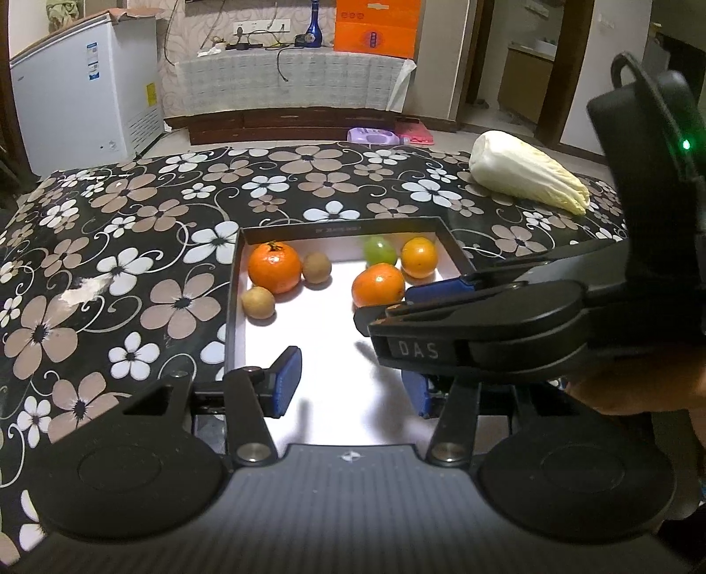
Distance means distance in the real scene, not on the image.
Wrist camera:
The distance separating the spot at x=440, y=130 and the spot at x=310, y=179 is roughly 2.0 meters.
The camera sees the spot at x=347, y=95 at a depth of 1.5 meters.
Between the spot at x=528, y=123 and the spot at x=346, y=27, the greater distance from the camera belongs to the spot at x=528, y=123.
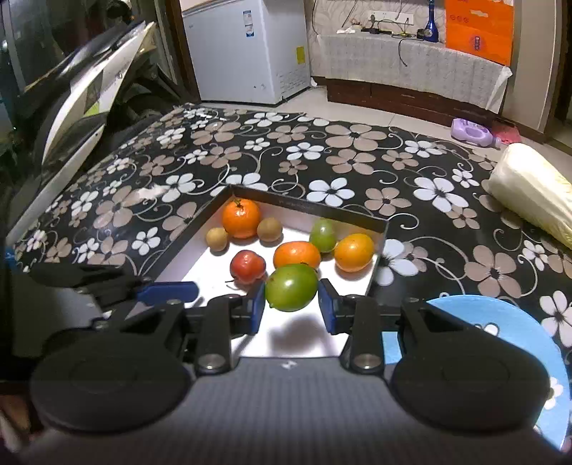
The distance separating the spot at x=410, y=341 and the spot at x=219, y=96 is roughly 2.3 meters.
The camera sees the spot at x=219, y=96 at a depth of 2.0 meters.
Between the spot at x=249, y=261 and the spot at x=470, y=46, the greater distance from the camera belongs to the spot at x=470, y=46.
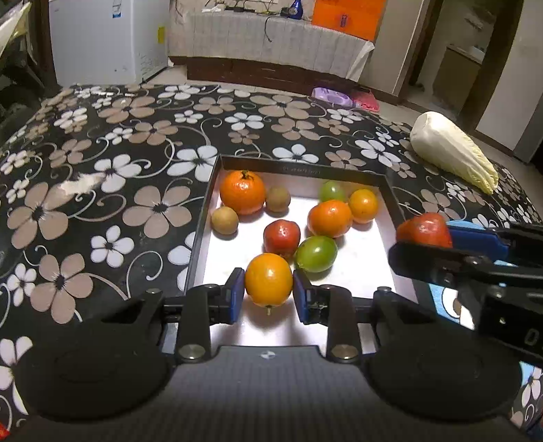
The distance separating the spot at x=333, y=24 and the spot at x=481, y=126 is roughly 2.0 meters.
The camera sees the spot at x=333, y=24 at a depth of 1.2 meters.
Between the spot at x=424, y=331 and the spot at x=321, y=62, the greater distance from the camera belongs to the spot at x=321, y=62.
